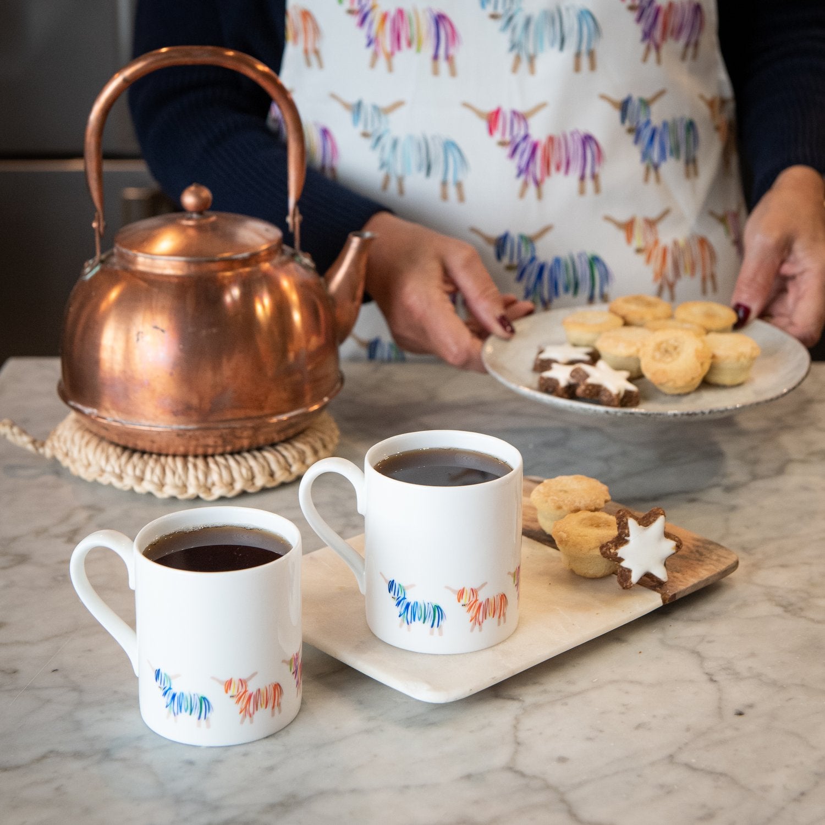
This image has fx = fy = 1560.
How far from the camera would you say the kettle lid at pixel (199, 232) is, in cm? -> It's 105.1 centimeters away.
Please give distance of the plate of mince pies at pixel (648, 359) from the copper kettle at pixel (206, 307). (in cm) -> 32.1 centimeters or so.
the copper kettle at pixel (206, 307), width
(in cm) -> 19.1 centimeters or so.
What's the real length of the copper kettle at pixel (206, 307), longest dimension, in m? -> I'd put the copper kettle at pixel (206, 307) at 0.271 meters.
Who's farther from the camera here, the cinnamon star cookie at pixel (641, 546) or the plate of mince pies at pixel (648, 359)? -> The plate of mince pies is more distant.
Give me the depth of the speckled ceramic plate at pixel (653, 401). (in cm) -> Estimated at 112.7 centimeters.
